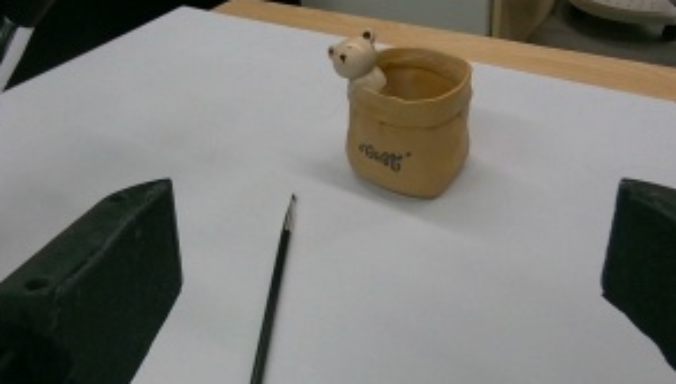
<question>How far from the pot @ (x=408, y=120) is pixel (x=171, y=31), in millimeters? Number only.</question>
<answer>449</answer>
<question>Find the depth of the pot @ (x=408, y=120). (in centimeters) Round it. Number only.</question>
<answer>29</answer>
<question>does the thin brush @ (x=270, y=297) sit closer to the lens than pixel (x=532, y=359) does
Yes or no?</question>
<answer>No.</answer>
